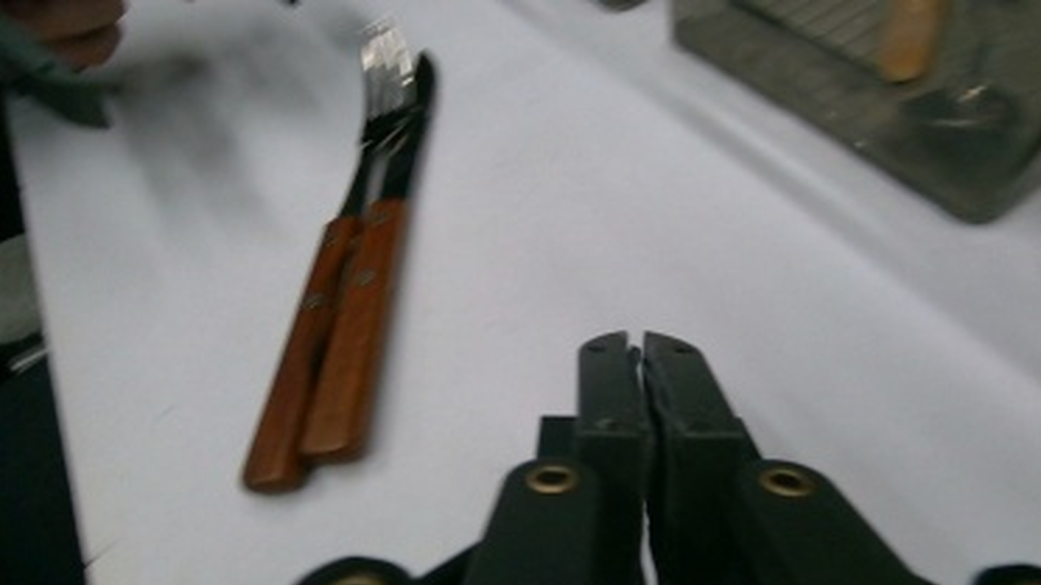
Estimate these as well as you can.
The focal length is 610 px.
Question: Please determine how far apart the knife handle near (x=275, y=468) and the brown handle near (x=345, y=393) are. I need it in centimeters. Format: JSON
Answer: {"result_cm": 2.6}

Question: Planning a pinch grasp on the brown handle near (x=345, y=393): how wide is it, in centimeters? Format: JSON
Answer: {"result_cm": 1.5}

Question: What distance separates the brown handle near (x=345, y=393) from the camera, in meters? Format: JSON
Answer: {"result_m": 0.170}

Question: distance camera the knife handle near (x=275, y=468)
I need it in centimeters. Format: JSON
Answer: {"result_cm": 16.2}

